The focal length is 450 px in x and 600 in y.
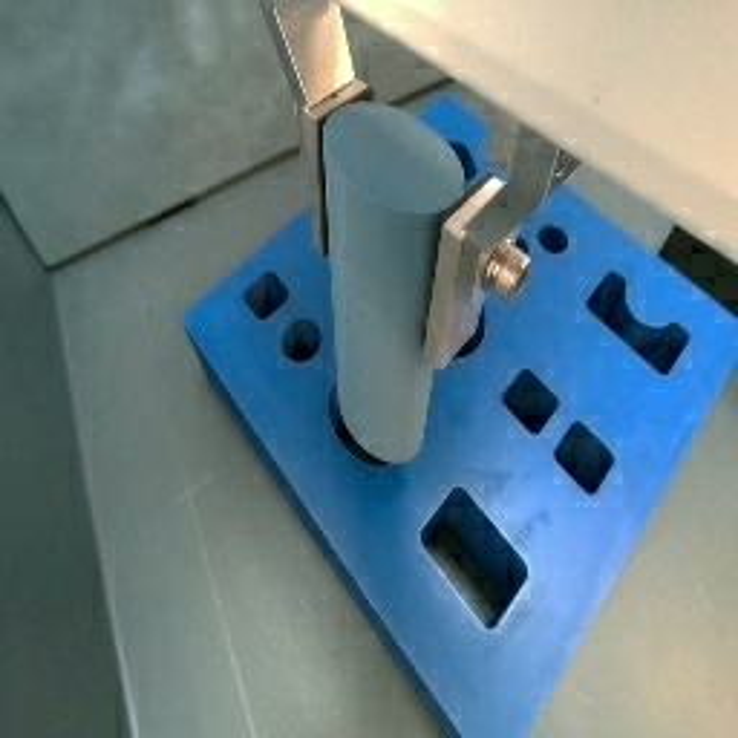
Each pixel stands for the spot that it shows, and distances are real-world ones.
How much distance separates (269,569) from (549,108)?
0.747ft

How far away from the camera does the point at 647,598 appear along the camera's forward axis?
0.241 m

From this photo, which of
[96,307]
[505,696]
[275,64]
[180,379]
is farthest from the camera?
[275,64]

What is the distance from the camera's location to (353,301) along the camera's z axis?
0.138 metres

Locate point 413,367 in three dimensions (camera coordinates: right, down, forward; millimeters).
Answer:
(18, -1, 150)

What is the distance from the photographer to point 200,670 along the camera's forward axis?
231mm

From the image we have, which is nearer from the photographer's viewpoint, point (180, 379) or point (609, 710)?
point (609, 710)

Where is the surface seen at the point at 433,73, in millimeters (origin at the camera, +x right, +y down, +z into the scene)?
(68, -206, 412)

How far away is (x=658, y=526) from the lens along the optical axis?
10.09 inches

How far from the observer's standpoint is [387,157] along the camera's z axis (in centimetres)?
12.1

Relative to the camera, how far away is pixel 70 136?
326 millimetres

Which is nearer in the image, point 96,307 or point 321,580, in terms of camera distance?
point 321,580

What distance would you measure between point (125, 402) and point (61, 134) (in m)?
0.160

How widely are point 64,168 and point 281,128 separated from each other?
16.3cm

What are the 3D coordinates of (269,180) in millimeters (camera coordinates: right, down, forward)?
(-76, -120, 375)

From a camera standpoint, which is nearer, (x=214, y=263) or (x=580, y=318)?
(x=580, y=318)

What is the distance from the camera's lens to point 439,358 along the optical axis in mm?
133

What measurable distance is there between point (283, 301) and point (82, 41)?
0.699 feet

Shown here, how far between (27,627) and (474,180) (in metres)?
0.307

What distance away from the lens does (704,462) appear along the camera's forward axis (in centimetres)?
27.0

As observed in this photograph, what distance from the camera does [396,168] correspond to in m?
0.119

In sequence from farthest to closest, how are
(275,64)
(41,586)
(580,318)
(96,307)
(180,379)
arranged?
(275,64) > (96,307) > (180,379) > (580,318) > (41,586)

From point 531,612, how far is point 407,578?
0.054 metres
